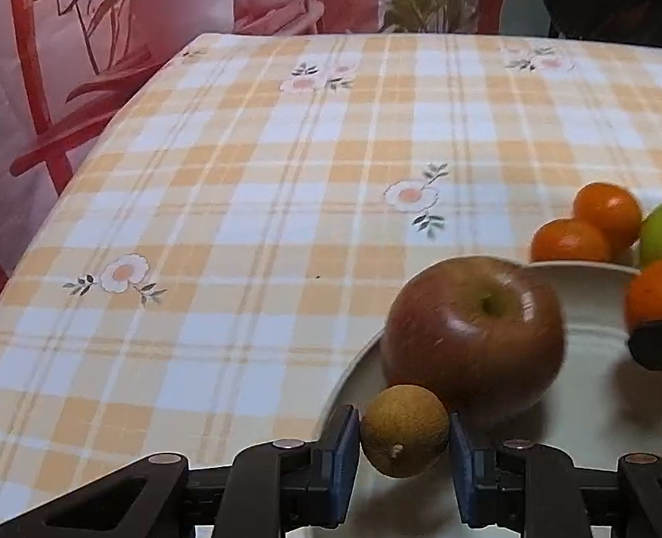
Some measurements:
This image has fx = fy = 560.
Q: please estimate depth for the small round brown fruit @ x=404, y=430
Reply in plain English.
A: The camera sees the small round brown fruit @ x=404, y=430 at a depth of 14.5 cm.
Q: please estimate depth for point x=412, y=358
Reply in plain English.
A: The camera sees point x=412, y=358 at a depth of 17.5 cm.
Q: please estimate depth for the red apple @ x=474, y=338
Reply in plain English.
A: The camera sees the red apple @ x=474, y=338 at a depth of 16.9 cm.
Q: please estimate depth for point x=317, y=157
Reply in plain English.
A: The camera sees point x=317, y=157 at a depth of 36.1 cm.
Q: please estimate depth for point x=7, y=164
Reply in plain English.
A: The camera sees point x=7, y=164 at a depth of 49.8 cm.
